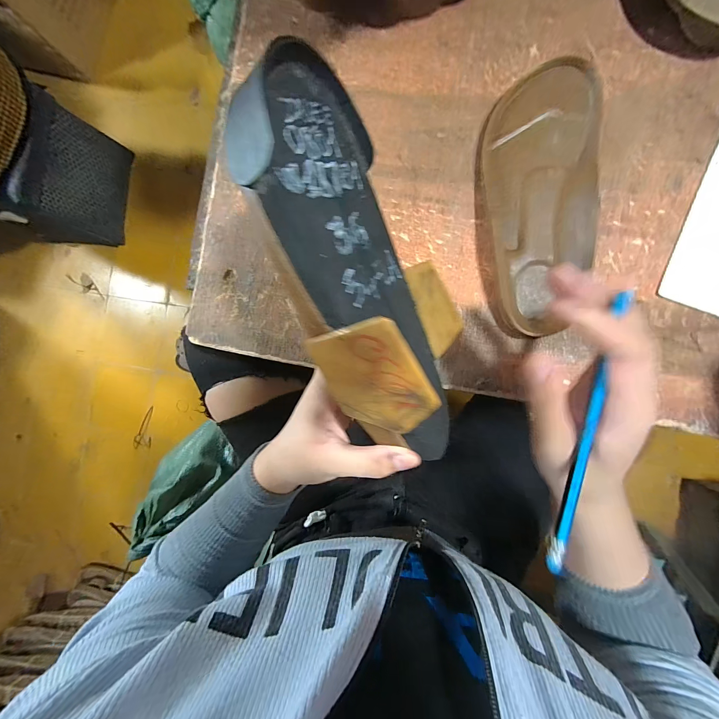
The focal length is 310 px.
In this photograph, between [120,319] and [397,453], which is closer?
[397,453]

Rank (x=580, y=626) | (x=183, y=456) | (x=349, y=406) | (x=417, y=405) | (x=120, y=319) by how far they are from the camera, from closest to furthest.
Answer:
(x=417, y=405) < (x=349, y=406) < (x=580, y=626) < (x=183, y=456) < (x=120, y=319)

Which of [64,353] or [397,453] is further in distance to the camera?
[64,353]

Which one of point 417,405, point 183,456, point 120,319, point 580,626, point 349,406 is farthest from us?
point 120,319

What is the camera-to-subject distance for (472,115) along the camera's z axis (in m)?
0.294

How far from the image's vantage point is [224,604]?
0.186 metres

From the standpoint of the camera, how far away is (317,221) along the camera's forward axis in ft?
0.493

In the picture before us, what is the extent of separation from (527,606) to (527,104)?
40.6cm

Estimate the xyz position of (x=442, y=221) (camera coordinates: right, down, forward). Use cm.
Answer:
(8.0, -13.3, 29.9)

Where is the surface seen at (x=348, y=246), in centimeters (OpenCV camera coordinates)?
(-0.6, -6.0, 16.4)

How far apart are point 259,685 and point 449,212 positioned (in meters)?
0.362

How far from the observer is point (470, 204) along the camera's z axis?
0.969 ft

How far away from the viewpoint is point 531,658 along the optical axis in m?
0.176

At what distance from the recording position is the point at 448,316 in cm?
21.2

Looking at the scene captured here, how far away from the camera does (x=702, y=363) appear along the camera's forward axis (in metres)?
0.275

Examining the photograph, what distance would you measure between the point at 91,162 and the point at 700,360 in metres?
1.296

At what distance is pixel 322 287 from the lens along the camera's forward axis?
0.492ft

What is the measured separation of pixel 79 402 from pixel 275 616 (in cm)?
111.7

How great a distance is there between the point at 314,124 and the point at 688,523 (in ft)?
3.728

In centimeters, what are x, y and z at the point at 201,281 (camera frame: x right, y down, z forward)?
(-16.9, -8.4, 33.3)

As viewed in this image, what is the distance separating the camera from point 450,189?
297mm

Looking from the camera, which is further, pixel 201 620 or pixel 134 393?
pixel 134 393

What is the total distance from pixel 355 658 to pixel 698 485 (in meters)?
1.013
